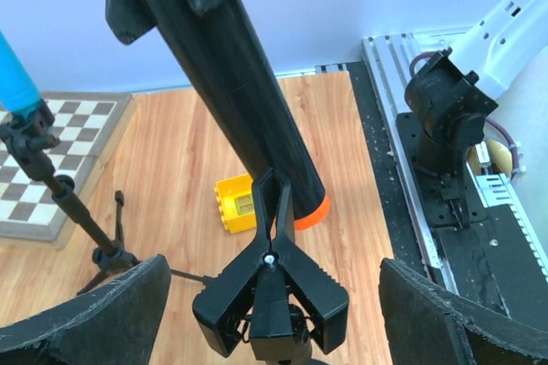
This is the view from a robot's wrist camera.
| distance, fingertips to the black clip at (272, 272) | 1.1 cm |
